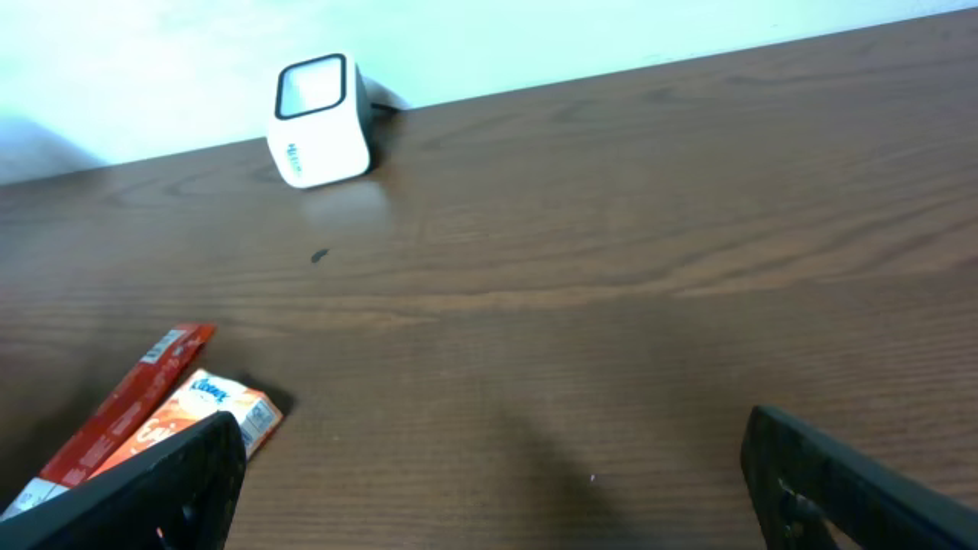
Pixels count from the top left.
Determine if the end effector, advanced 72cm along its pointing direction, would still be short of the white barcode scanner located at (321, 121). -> No
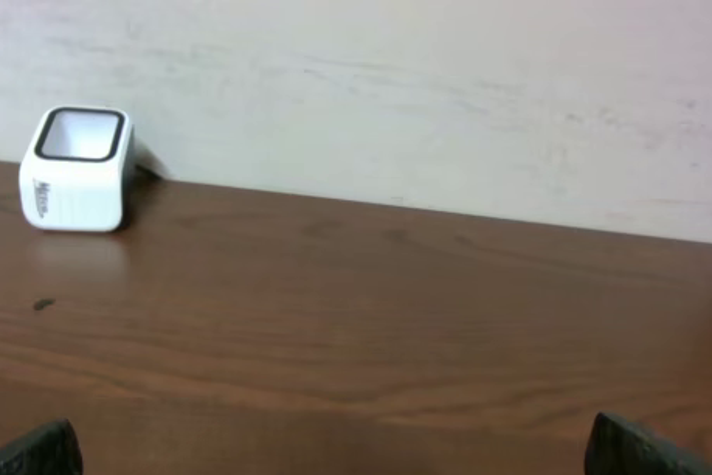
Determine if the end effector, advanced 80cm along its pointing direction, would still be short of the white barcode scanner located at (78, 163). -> No
